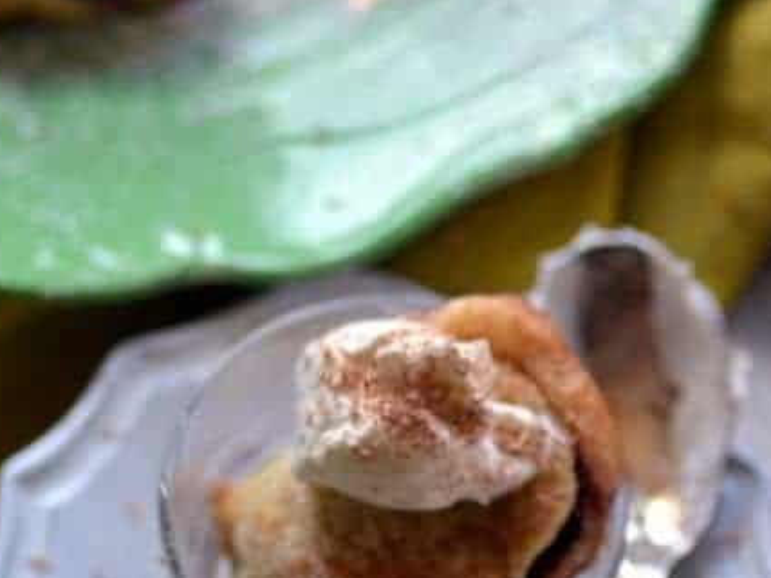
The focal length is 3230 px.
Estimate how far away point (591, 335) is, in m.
0.649
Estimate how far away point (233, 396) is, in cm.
61.8
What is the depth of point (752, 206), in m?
0.696
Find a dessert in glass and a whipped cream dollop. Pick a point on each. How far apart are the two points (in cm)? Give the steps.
Dessert in glass: pixel (390, 542), depth ≈ 57.7 cm
Whipped cream dollop: pixel (412, 418), depth ≈ 55.7 cm
Gap across the image ≈ 2.3 cm
Depth gap = 57.7 − 55.7 = 2.0 cm
Total distance = √(gap across the image² + depth gap²) = √(2.3² + 2.0²) = 3.0 cm
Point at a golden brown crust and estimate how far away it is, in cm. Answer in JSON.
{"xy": [423, 564], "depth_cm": 57.5}
